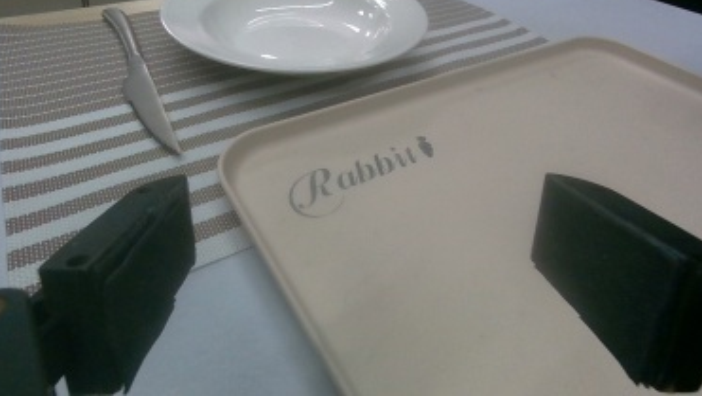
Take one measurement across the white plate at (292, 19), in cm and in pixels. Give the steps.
Real size ~ 20.2 cm
Edges: (161, 18), (426, 18)
Apparent size = 426 - 161 = 265 px
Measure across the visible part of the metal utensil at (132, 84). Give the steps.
Real size ~ 2.0 cm
Edges: (123, 88), (151, 77)
Apparent size = sqrt((151 - 123)**2 + (88 - 77)**2) = 30 px
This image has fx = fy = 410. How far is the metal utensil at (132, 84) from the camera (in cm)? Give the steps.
Depth = focal length * real size / apparent size = 410 * 2.0 / 30 = 27.3 cm
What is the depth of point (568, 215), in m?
0.084
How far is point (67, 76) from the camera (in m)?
0.296
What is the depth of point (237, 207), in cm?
19.3
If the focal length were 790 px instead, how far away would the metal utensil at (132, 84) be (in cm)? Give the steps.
Depth = focal length * real size / apparent size = 790 * 2.0 / 30 = 52.7 cm
